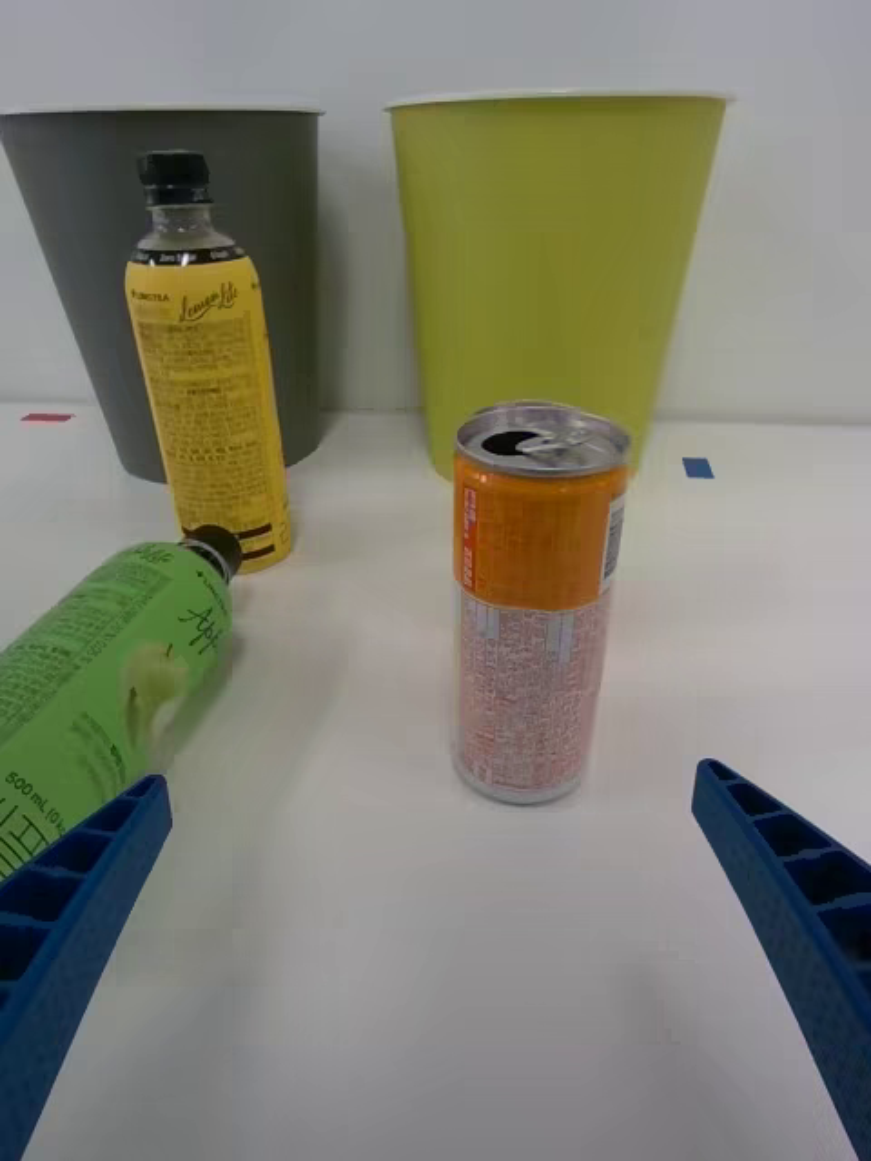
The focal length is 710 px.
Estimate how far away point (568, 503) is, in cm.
19.3
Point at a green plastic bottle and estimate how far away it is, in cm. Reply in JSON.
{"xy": [82, 702], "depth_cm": 22.8}
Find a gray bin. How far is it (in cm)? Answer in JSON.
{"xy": [82, 191], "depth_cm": 39.6}
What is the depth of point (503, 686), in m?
0.231
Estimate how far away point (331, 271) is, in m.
0.580
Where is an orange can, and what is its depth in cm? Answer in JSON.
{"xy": [536, 514], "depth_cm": 19.4}
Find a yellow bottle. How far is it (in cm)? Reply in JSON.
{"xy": [198, 316], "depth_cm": 32.6}
